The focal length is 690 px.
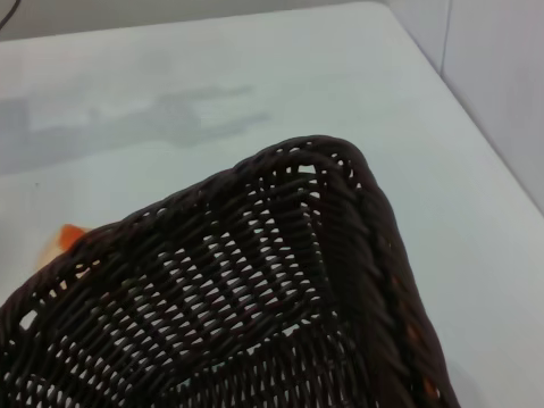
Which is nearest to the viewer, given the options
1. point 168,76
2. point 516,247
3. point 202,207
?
point 202,207

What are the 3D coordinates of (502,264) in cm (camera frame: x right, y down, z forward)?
(16.6, 4.3, 49.4)

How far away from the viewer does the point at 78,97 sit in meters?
0.685

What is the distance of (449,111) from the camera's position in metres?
0.649

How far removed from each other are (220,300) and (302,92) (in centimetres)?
34.0

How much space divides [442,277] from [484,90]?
19.8 centimetres

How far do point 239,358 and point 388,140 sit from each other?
283 millimetres

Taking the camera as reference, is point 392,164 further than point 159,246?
Yes

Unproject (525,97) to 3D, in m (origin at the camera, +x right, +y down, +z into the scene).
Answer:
(0.195, -0.082, 0.532)

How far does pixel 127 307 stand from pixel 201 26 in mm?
498

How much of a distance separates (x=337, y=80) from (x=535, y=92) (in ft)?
0.767

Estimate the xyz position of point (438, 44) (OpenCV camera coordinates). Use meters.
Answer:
(0.165, -0.157, 0.683)

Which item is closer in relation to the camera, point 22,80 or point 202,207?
point 202,207

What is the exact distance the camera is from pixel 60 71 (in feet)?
2.382

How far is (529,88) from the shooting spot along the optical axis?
20.59 inches

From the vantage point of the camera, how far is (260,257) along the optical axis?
0.395 metres

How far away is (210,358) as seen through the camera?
1.362 ft

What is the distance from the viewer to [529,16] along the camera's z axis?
20.16 inches

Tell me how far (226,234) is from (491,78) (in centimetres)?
31.6

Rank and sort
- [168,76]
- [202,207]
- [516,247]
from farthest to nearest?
[168,76] → [516,247] → [202,207]

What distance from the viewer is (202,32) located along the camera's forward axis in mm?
789

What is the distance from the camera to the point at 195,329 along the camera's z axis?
40.3cm
